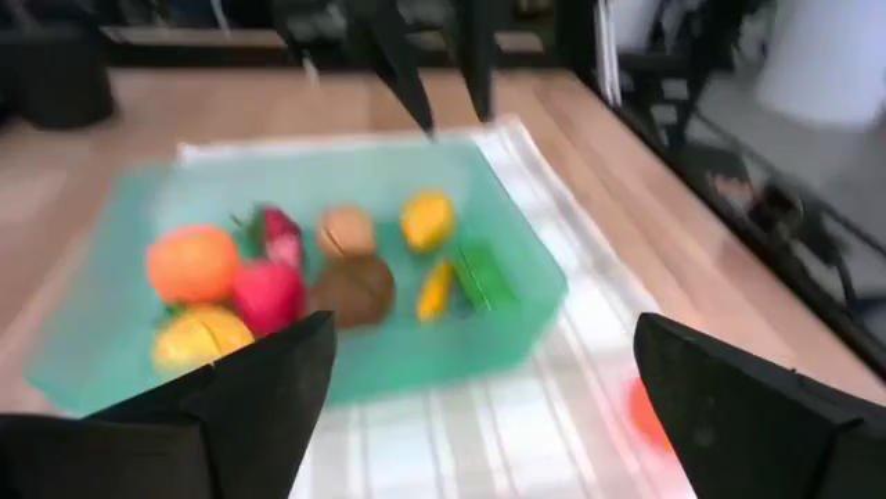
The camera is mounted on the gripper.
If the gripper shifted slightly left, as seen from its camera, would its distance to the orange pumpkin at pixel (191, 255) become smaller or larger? smaller
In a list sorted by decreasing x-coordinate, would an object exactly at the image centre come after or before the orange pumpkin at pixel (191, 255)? before
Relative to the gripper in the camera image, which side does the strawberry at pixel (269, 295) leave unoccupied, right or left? right
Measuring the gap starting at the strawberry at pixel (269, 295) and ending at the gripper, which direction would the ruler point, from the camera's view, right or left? right
